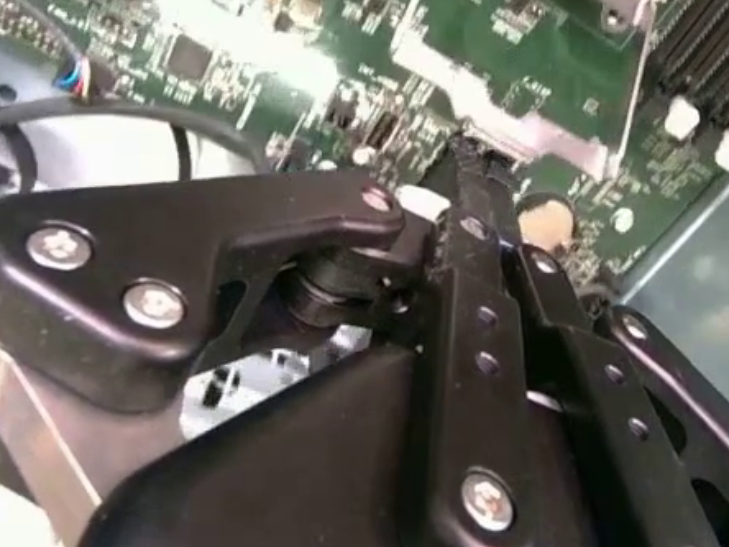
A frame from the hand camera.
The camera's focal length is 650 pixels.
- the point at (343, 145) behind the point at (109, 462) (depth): 14.0 cm
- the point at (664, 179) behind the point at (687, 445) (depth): 10.5 cm
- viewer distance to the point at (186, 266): 7.9 cm
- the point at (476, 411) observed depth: 7.4 cm
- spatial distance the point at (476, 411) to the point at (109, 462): 3.8 cm
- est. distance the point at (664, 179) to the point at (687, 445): 12.9 cm
